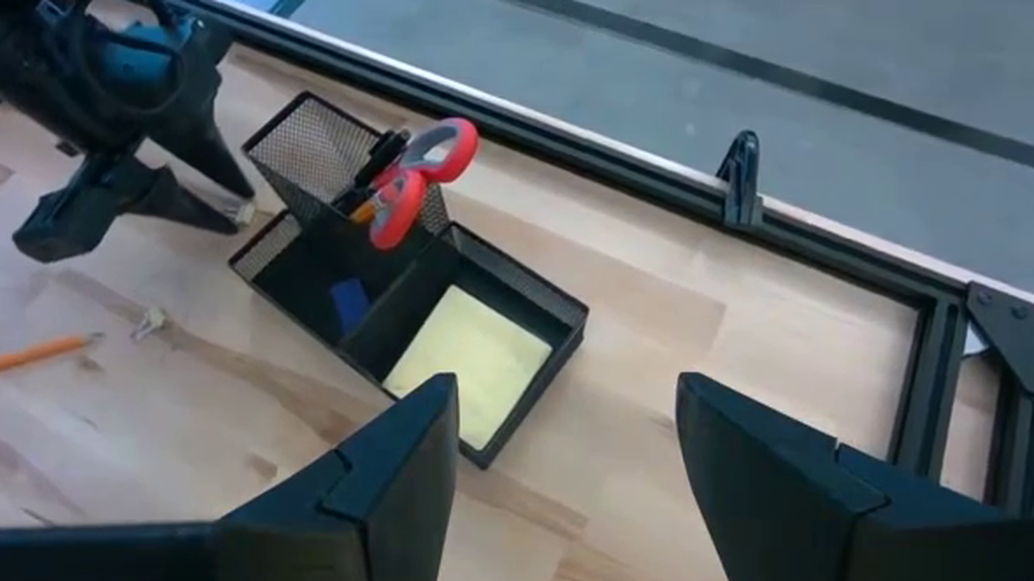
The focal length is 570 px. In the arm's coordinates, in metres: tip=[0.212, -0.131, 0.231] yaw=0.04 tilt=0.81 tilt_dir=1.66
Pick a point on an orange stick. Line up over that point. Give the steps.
Orange stick: pixel (67, 344)
Going straight down, the gripper lands at: (568, 513)
Gap right in the picture ≈ -0.335 m
Gap up in the picture ≈ 0.105 m
Picture right, in the arm's axes = (cos(yaw), sin(yaw)) = (cos(0.04), sin(0.04)) = (0.999, 0.040)
Picture up, in the arm's axes = (-sin(yaw), cos(yaw)) = (-0.040, 0.999)
Move = gap right × picture right + gap up × picture up = -0.335 × (0.999, 0.040) + 0.105 × (-0.040, 0.999) = (-0.339, 0.091) m
New position = tip + move = (0.212, -0.131) + (-0.339, 0.091) = (-0.127, -0.040) m
Distance to move = √((-0.339)² + 0.091²) = 0.351 m
Lined up to begin with (within 0.02 m)? 0.351 ≥ 0.02, so no
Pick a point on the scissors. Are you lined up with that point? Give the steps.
Scissors: pixel (392, 208)
Going straight down, the gripper lands at: (568, 513)
Gap right in the picture ≈ -0.079 m
Gap up in the picture ≈ 0.120 m
Picture right, in the arm's axes = (cos(yaw), sin(yaw)) = (cos(0.04), sin(0.04)) = (0.999, 0.040)
Picture up, in the arm's axes = (-sin(yaw), cos(yaw)) = (-0.040, 0.999)
Move = gap right × picture right + gap up × picture up = -0.079 × (0.999, 0.040) + 0.120 × (-0.040, 0.999) = (-0.084, 0.117) m
New position = tip + move = (0.212, -0.131) + (-0.084, 0.117) = (0.128, -0.014) m
Distance to move = √((-0.084)² + 0.117²) = 0.144 m
Lined up (within 0.02 m)? 0.144 ≥ 0.02, so no
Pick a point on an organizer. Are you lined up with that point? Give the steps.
Organizer: pixel (309, 251)
Going straight down, the gripper lands at: (568, 513)
Gap right in the picture ≈ -0.178 m
Gap up in the picture ≈ 0.173 m
Picture right, in the arm's axes = (cos(yaw), sin(yaw)) = (cos(0.04), sin(0.04)) = (0.999, 0.040)
Picture up, in the arm's axes = (-sin(yaw), cos(yaw)) = (-0.040, 0.999)
Move = gap right × picture right + gap up × picture up = -0.178 × (0.999, 0.040) + 0.173 × (-0.040, 0.999) = (-0.185, 0.166) m
New position = tip + move = (0.212, -0.131) + (-0.185, 0.166) = (0.027, 0.035) m
Distance to move = √((-0.185)² + 0.166²) = 0.249 m
Lined up (within 0.02 m)? 0.249 ≥ 0.02, so no
